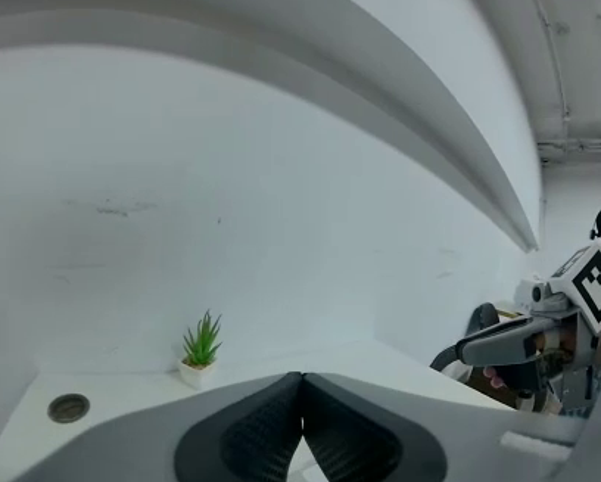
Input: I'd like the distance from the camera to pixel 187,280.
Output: approx. 0.359 m
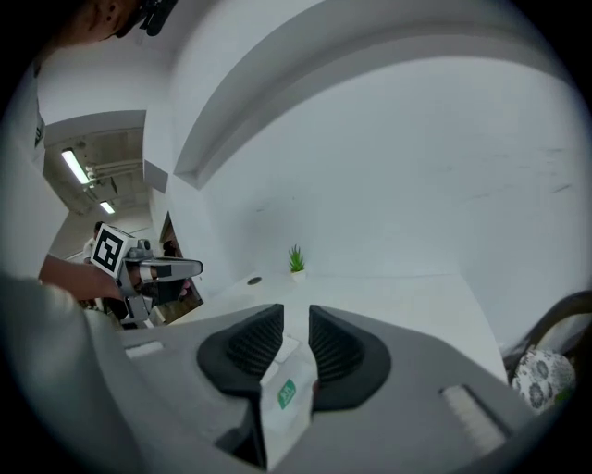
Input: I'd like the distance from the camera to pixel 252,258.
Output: approx. 0.715 m
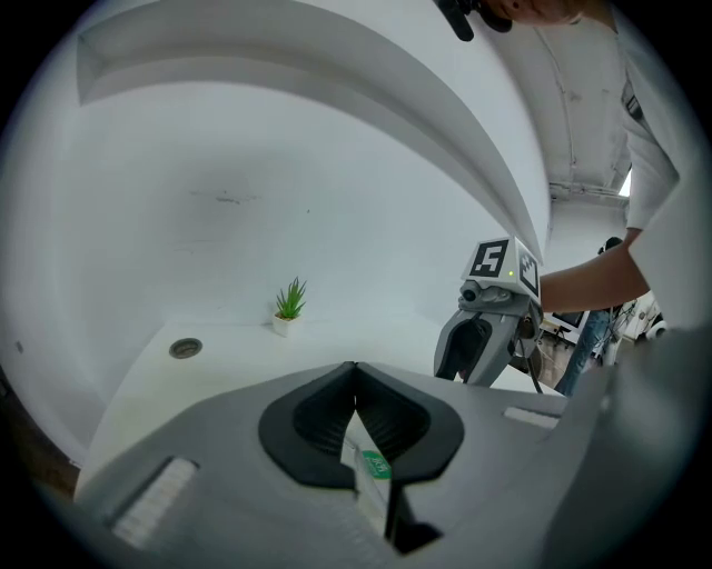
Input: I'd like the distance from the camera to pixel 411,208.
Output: approx. 0.511 m
